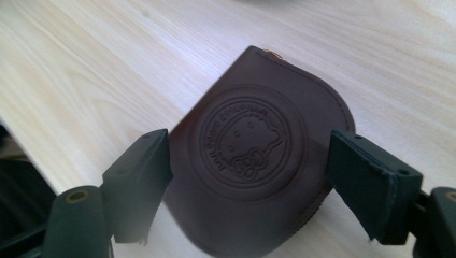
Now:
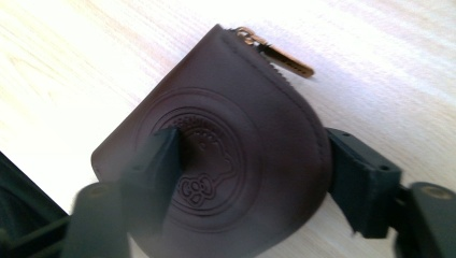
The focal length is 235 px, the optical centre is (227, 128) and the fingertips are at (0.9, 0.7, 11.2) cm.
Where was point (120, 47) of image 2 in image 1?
[170, 70]
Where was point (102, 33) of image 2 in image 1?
[156, 60]
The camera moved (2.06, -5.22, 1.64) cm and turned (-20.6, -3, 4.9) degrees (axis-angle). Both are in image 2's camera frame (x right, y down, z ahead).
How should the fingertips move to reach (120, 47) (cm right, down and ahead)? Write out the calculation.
Match in image 1: (170, 70)
Lens distortion: small
Without the rotation = (170, 70) rotated by (20.6, 3, -4.9) degrees = (165, -26)
Disparity in y = -26 − 47 = -73 px
Pixels from centre = -26 − 128 = -154 px
Depth = (focal length × move down − pixels from centre × move ahead) ÷ disparity = (235 × (-5.22) − (-154) × 1.64) ÷ (-73) = (-1226.7 − (-252.56)) ÷ (-73) = -974.14 ÷ (-73) = 13.3 cm
Right of the camera = (x − centre x) × depth ÷ focal length = (120 − 227) × 13.3 ÷ 235 = -6.1 cm
Down from the camera = (y − centre y) × depth ÷ focal length = (47 − 128) × 13.3 ÷ 235 = -4.6 cm
From the fingertips = (right, down, depth) − fingertips = (-6.1, -4.6, 13.3) − (0.9, 0.7, 11.2) = (-7.0, -5.3, 2.1) cm
Between the fingers? no
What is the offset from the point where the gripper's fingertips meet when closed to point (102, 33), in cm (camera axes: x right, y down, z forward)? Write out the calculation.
Match in image 1: (156, 60)
Lens distortion: small
Without the rotation = (156, 60) rotated by (20.6, 3, -4.9) degrees = (147, -37)
Disparity in y = -37 − 33 = -70 px
Pixels from centre = -37 − 128 = -165 px
Depth = (focal length × move down − pixels from centre × move ahead) ÷ disparity = (235 × (-5.22) − (-165) × 1.64) ÷ (-70) = (-1226.7 − (-270.6)) ÷ (-70) = -956.1 ÷ (-70) = 13.7 cm
Right of the camera = (x − centre x) × depth ÷ focal length = (102 − 227) × 13.7 ÷ 235 = -7.3 cm
Down from the camera = (y − centre y) × depth ÷ focal length = (33 − 128) × 13.7 ÷ 235 = -5.5 cm
From the fingertips = (right, down, depth) − fingertips = (-7.3, -5.5, 13.7) − (0.9, 0.7, 11.2) = (-8.2, -6.2, 2.5) cm
Between the fingers? no
